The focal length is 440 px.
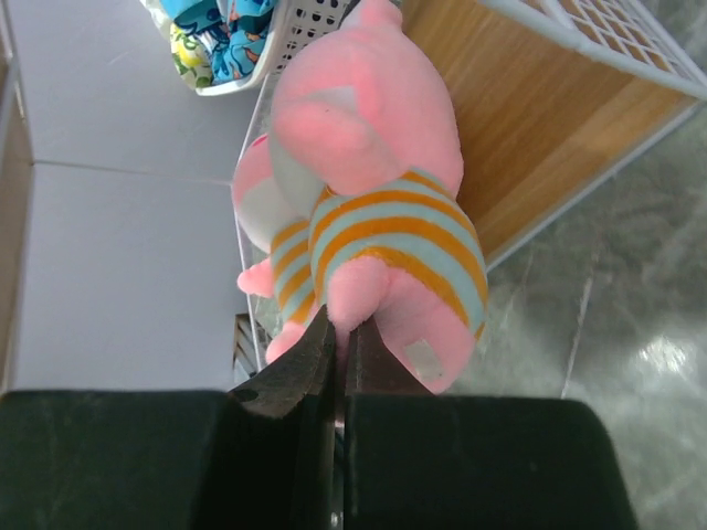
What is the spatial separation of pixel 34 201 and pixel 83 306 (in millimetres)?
146

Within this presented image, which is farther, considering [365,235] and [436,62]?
[436,62]

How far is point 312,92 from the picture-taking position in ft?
0.522

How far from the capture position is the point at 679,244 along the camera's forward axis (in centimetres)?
16.3

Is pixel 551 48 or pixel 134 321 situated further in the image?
pixel 134 321

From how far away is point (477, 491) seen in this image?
29 millimetres

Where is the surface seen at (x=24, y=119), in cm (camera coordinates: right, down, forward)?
(-23.6, -10.0, 30.1)

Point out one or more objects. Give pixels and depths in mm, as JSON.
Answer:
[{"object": "striped shirt", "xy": [381, 221], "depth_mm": 150}]

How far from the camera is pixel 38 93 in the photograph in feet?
1.648

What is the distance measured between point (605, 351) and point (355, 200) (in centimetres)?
12.8

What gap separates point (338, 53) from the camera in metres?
0.165

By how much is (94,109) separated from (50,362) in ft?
1.115

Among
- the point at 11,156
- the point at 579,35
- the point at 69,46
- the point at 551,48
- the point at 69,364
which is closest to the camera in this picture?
the point at 579,35

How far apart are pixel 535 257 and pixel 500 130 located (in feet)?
0.219

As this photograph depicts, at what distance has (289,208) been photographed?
0.963 ft

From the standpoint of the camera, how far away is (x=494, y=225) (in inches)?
8.94

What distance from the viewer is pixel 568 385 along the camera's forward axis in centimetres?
20.3

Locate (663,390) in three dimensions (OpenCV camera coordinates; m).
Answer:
(0.118, 0.050, 0.168)
